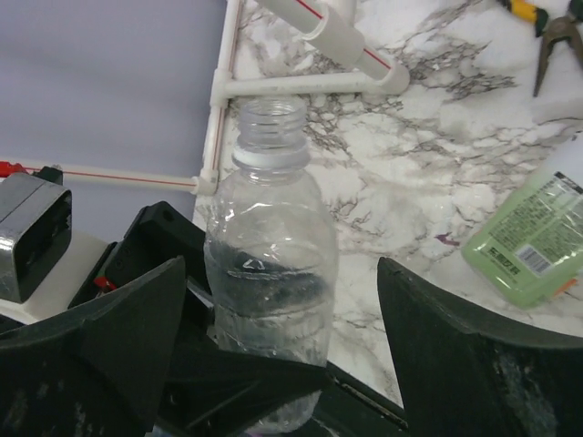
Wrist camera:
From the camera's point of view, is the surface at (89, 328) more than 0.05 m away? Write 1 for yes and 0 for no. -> 1
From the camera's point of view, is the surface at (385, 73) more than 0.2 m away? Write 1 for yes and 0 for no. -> 1
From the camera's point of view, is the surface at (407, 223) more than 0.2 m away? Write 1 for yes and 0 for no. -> 1
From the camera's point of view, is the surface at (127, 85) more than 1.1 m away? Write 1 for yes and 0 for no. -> 0
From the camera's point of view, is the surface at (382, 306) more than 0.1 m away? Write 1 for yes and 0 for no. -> 1
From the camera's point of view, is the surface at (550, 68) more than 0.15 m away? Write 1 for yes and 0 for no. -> 1
